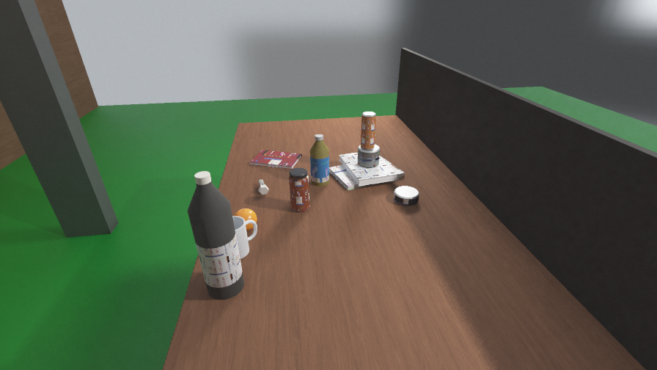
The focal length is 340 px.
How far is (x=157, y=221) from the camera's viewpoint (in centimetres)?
251.4

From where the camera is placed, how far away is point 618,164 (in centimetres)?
67.2

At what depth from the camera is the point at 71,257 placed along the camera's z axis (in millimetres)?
2176

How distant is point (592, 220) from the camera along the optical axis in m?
0.741

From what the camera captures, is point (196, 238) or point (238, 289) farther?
point (238, 289)

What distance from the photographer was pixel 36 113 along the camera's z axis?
194.4cm

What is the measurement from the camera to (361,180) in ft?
4.052

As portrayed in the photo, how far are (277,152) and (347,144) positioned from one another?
343 mm

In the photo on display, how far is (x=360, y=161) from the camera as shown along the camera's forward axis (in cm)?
130.9

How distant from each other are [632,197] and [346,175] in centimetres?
83.9

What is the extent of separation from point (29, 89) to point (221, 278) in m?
1.934

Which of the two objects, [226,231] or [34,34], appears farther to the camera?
[34,34]

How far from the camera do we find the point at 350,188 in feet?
4.104

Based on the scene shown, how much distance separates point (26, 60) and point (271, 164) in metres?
1.537

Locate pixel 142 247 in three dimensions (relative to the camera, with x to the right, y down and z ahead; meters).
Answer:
(-1.228, 0.414, 2.251)

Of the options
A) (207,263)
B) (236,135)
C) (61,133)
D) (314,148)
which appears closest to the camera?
(207,263)

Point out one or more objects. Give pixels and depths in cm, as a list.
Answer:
- can (368, 130): 124.4 cm
- bottle (215, 239): 72.3 cm
- jar (299, 189): 108.1 cm

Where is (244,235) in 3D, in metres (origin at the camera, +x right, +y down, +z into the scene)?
(-0.226, 0.135, 0.916)
